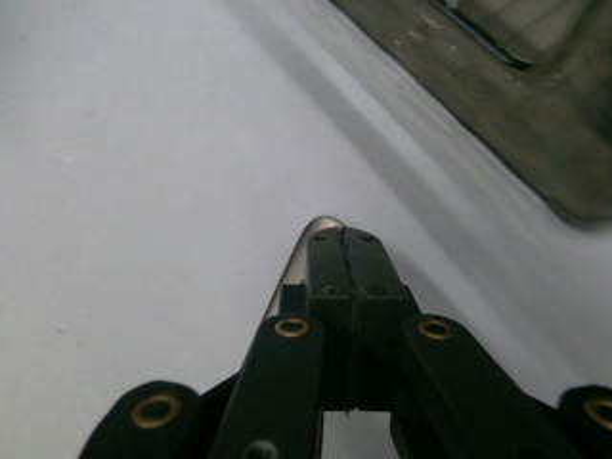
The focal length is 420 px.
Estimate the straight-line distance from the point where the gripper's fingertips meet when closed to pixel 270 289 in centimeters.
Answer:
1.9

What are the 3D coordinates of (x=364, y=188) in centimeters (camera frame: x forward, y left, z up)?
(12.1, -1.7, 1.2)

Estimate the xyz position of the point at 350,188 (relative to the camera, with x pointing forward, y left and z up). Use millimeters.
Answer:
(121, -13, 12)

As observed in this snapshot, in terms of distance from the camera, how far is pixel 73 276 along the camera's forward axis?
121 millimetres

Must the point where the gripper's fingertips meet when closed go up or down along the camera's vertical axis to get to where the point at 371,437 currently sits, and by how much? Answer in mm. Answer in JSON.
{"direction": "down", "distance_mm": 39}

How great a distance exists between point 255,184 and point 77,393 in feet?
0.247

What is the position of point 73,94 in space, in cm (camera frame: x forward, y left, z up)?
(14.5, 8.3, 4.8)

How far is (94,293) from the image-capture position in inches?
4.67

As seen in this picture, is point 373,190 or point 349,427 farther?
point 373,190

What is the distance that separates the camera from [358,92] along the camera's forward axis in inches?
5.20

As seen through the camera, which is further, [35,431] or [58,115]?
[58,115]

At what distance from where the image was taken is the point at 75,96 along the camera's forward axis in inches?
5.71

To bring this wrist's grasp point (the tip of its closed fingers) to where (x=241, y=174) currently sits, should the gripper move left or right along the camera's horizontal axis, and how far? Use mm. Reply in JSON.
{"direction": "left", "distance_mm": 26}

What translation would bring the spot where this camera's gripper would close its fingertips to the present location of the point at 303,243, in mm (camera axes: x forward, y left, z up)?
(4, 7, 3)

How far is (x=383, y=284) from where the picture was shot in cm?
7.6

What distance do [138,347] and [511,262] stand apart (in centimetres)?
10.2

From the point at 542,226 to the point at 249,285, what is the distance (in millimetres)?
80

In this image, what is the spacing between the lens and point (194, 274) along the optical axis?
4.63 inches

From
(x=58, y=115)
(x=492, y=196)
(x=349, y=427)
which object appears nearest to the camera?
(x=349, y=427)

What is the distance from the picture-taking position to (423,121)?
126 millimetres

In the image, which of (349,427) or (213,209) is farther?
(213,209)

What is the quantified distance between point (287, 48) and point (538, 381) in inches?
4.84

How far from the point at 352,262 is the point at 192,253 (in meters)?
0.056

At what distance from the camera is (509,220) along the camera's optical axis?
0.370 ft

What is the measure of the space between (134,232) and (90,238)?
0.014 metres

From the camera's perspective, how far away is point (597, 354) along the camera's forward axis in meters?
0.100

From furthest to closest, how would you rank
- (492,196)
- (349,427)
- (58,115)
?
(58,115), (492,196), (349,427)
